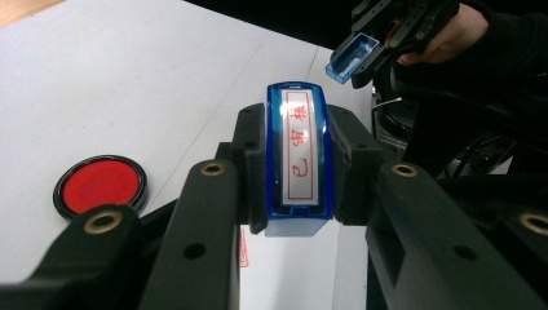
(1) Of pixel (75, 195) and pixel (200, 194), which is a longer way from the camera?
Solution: Pixel (75, 195)
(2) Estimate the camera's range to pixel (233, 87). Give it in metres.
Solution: ~0.380 metres
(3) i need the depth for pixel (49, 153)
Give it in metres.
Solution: ~0.257 metres
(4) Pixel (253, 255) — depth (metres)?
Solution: ~0.236 metres
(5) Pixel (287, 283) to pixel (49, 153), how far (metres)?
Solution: ~0.244 metres
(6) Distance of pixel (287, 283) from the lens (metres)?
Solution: ~0.226 metres
